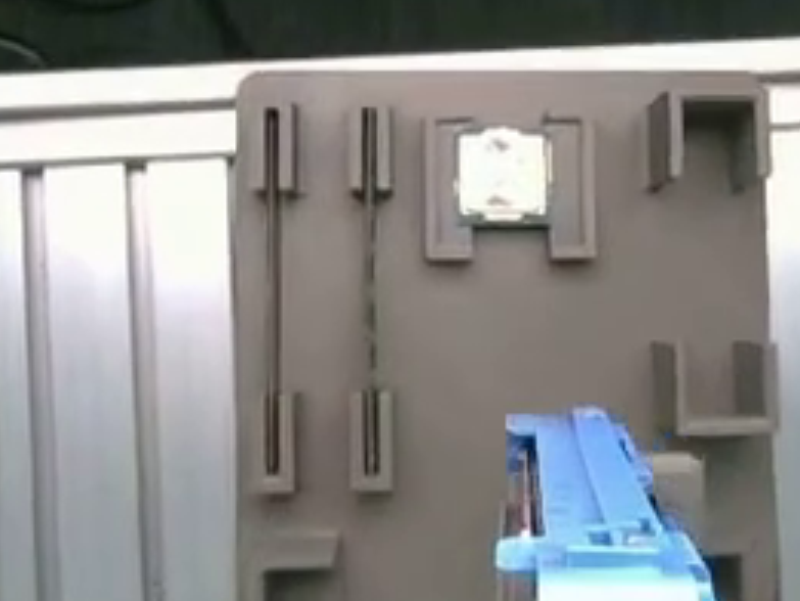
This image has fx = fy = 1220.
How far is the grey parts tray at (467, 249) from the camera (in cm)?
45.8
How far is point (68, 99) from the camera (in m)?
0.47
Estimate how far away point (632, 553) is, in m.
0.14
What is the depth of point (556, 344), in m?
0.47
